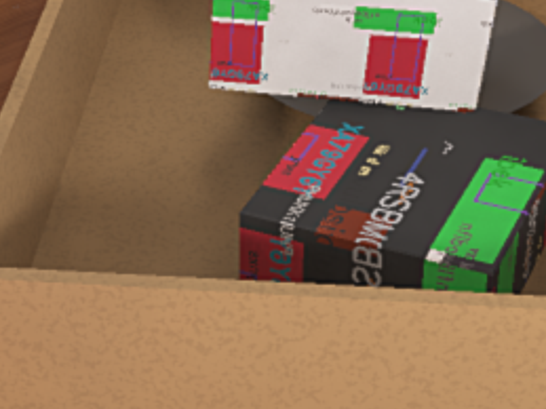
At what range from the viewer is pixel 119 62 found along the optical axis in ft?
2.513

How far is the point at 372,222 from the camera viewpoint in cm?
57.8

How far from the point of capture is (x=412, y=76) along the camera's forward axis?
24.98 inches

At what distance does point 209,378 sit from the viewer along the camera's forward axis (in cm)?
51.4

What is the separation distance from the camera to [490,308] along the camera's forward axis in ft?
1.602

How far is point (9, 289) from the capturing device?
49.9 cm

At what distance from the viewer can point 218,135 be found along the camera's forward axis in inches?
27.85

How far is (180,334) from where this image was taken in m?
0.504
